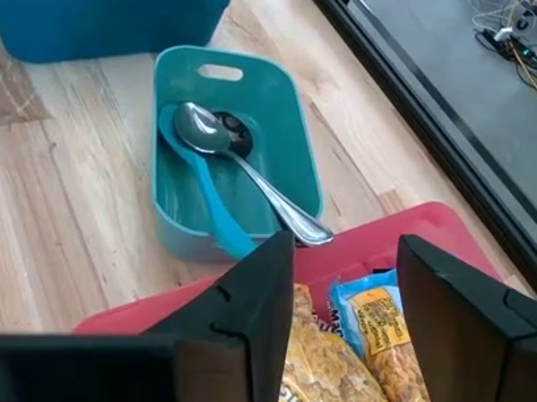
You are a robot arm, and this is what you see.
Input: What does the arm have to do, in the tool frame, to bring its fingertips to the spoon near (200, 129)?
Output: left 9.3 cm; down 2.4 cm; forward 22.2 cm
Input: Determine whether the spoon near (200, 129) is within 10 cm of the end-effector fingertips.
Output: no
